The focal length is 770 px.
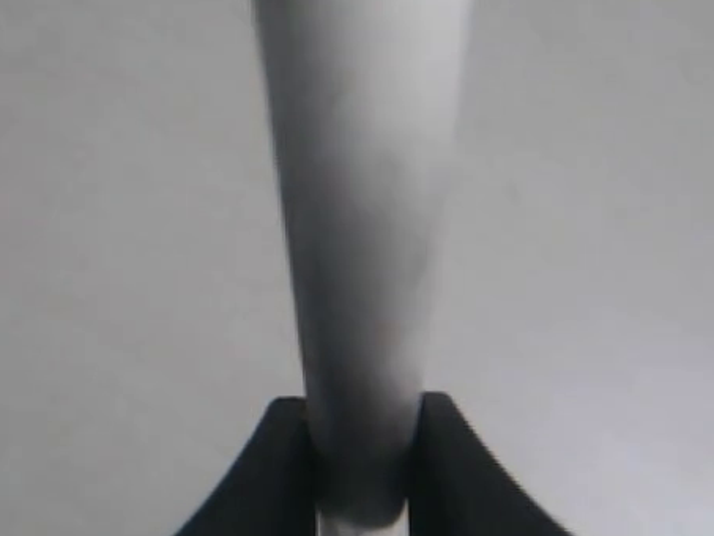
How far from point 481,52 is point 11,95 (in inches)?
6.82

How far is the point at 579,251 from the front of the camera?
32.8 centimetres

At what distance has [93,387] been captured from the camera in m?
0.284

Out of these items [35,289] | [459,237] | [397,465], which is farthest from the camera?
[459,237]

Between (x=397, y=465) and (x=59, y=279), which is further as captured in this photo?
(x=59, y=279)

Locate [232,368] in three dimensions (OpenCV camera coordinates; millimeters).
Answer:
(-47, 38, 296)

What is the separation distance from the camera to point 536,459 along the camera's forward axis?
0.337m

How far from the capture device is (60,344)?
0.913 feet

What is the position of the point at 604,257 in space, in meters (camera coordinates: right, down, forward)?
(0.105, -0.004, 0.331)

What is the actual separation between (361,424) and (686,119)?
0.284 m

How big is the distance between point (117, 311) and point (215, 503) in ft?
0.680

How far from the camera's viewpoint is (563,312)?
1.082 ft

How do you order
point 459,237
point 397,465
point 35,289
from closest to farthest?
point 397,465, point 35,289, point 459,237

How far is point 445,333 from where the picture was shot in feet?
1.039

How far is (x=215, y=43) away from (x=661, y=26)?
0.184 meters

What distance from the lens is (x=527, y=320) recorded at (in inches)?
12.83

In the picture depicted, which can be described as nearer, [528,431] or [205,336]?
[205,336]

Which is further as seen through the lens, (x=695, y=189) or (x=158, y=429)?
(x=695, y=189)

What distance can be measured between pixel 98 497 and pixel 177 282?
3.31 inches

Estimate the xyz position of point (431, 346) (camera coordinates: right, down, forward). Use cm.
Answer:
(3.0, 3.2, 31.6)

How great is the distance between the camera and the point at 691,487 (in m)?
0.359

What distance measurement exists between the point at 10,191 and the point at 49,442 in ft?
0.298

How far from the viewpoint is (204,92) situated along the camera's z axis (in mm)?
278
